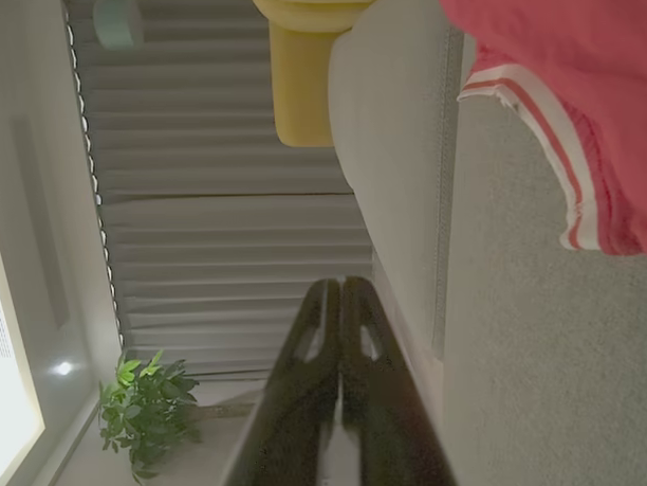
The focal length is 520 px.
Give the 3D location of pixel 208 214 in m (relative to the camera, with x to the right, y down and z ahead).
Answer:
(-0.880, -0.219, 4.039)

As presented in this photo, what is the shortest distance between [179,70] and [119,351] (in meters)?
2.289

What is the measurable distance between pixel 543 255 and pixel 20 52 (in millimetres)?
4121

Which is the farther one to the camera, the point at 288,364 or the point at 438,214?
the point at 438,214

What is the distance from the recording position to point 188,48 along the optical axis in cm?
367.3

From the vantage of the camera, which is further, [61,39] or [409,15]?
[61,39]

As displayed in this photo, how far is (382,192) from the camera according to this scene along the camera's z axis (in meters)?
0.905

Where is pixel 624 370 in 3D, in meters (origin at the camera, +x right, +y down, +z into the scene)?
(0.112, 0.047, 0.189)

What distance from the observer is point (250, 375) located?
4458 millimetres

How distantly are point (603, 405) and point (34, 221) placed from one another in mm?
4065

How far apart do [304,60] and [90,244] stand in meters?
2.270

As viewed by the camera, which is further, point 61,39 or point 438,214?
point 61,39

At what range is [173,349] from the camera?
436.7cm

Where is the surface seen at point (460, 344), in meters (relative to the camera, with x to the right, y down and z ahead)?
(0.104, 0.077, 0.392)

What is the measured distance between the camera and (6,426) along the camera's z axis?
312.8 centimetres

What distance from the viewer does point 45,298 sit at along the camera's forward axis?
3775 mm

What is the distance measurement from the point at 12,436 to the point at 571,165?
12.474 feet

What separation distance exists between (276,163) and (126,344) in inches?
77.54

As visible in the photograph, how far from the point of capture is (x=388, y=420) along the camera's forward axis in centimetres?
7.0

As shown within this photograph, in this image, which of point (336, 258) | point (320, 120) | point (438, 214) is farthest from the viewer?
point (336, 258)

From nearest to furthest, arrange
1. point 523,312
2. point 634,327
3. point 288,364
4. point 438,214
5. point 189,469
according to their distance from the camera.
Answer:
point 288,364 < point 634,327 < point 523,312 < point 438,214 < point 189,469

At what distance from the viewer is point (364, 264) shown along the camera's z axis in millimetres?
4173

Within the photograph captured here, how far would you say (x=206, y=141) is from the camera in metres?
3.874
